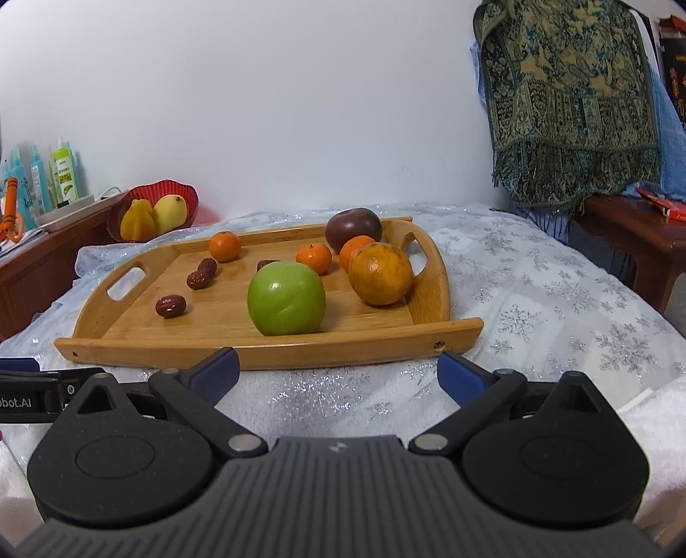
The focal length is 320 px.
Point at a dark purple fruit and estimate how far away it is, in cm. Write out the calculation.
Pixel: (353, 224)
Endpoints: (325, 236), (380, 220)
Size in the image = √((380 - 325)² + (236 - 220)²) = 57 px
Actual size ≈ 6.5 cm
Depth = focal length · actual size / size in the image = 320 · 6.5 / 57 = 36.5 cm
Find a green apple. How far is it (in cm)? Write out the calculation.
Pixel: (286, 298)
Endpoints: (247, 300), (326, 296)
Size in the image = √((326 - 247)² + (300 - 296)²) = 79 px
Actual size ≈ 5.7 cm
Depth = focal length · actual size / size in the image = 320 · 5.7 / 79 = 23.1 cm
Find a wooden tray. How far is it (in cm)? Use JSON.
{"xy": [266, 348], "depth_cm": 20.7}
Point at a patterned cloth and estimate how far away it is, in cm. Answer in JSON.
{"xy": [566, 103], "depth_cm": 52.2}
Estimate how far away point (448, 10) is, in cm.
53.7
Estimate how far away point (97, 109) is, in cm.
61.5
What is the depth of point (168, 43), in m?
0.561
